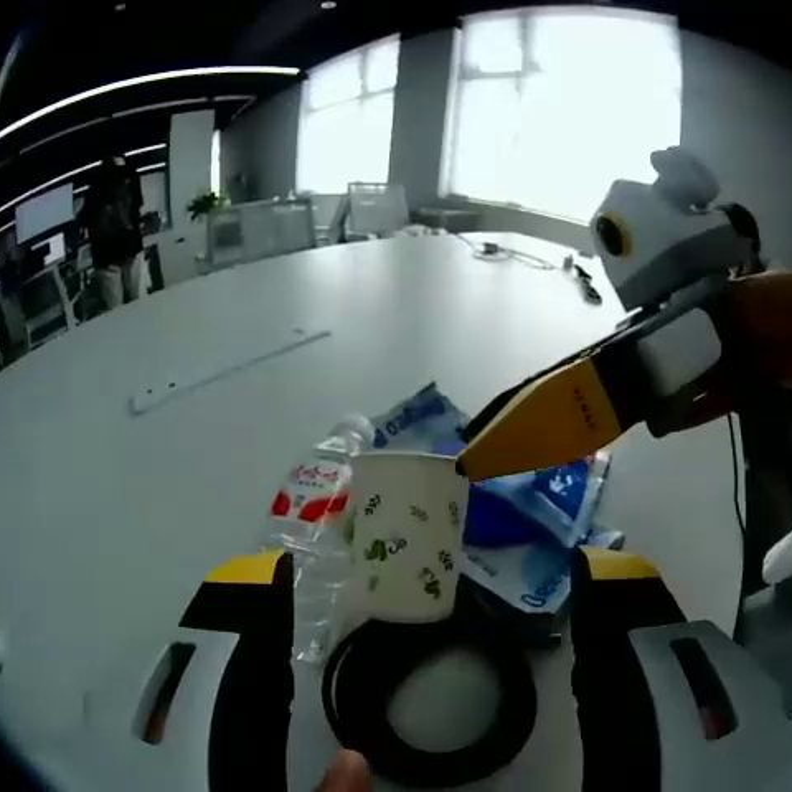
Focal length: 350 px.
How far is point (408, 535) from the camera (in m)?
0.151
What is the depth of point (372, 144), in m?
2.661
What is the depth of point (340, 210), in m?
2.059
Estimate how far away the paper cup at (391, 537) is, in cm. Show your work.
Real span: about 5.2 cm
Edges: (353, 537), (461, 537)
Apparent span = 461 - 353 = 108 px
Distance = focal length * real span / apparent span = 350 * 5.2 / 108 = 16.9 cm
